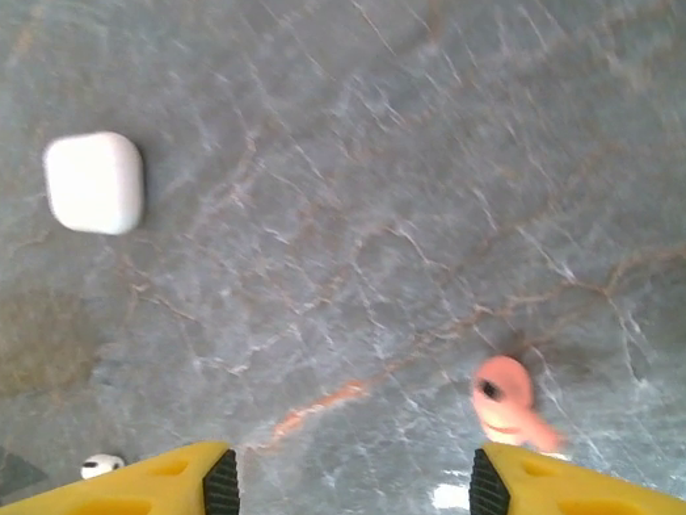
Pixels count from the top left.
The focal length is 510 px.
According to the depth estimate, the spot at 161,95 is 21.9 cm from the camera.
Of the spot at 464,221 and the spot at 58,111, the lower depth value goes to the spot at 464,221.
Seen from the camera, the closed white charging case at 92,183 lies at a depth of 22.4 cm.
